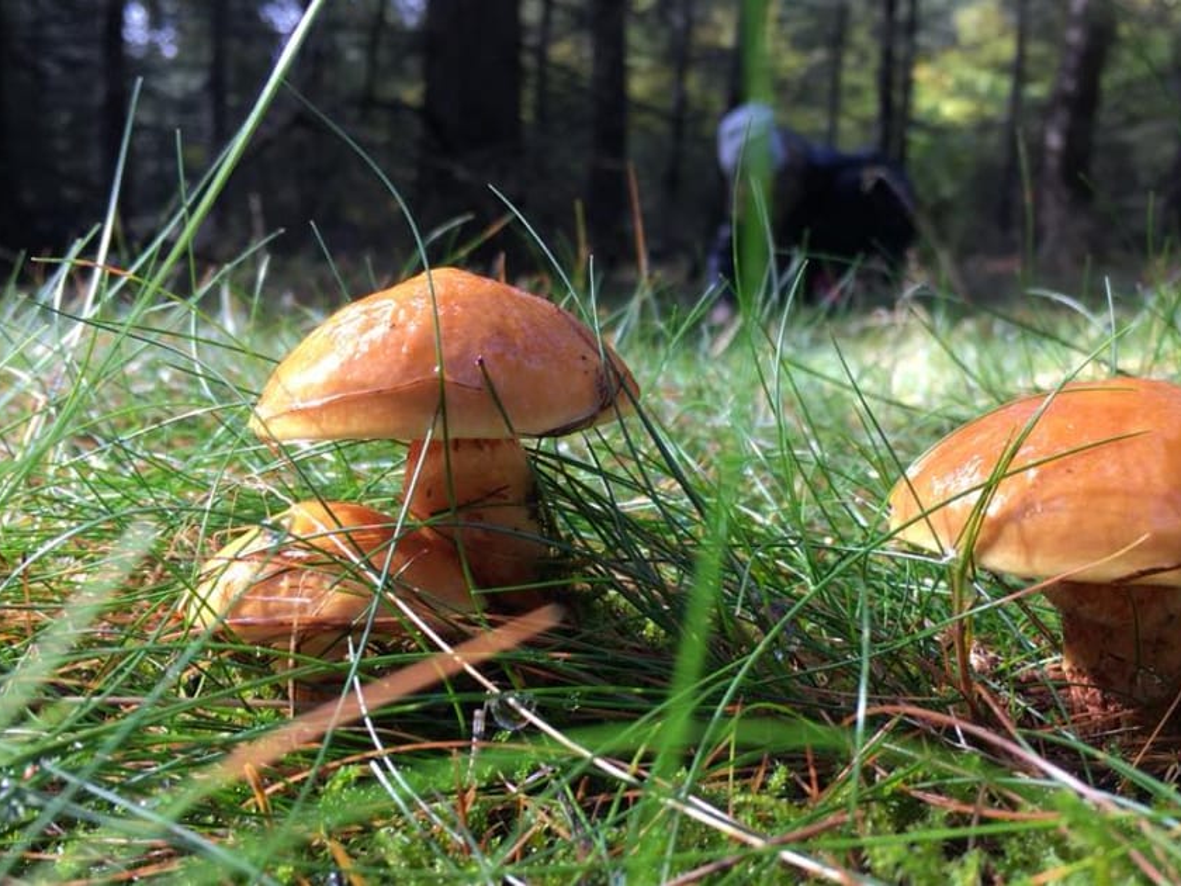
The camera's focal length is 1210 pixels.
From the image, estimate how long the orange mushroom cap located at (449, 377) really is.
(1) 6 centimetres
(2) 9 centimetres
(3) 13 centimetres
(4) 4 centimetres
(1) 6 centimetres
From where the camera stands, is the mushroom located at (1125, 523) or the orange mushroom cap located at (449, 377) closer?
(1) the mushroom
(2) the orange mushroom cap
(1) the mushroom
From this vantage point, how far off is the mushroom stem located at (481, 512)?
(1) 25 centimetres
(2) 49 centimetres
(1) 25 centimetres
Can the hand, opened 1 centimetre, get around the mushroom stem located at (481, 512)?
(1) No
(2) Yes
(1) No
